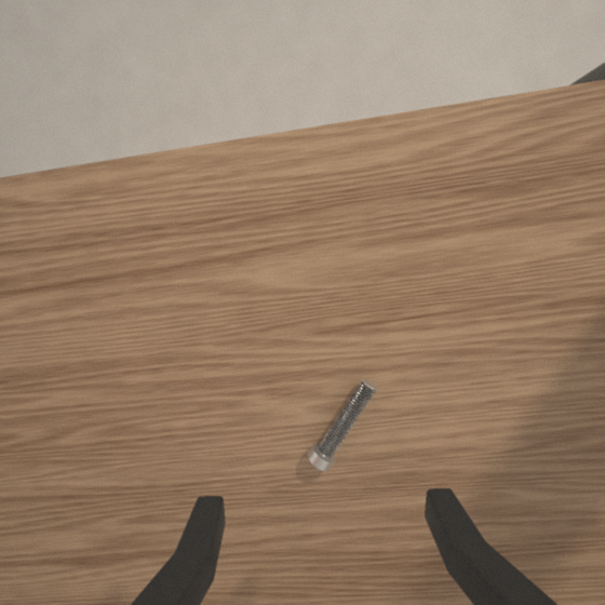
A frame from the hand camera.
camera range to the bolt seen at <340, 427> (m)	0.264
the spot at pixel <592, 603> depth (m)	0.285
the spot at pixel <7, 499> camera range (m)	0.307
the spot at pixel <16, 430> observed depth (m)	0.297
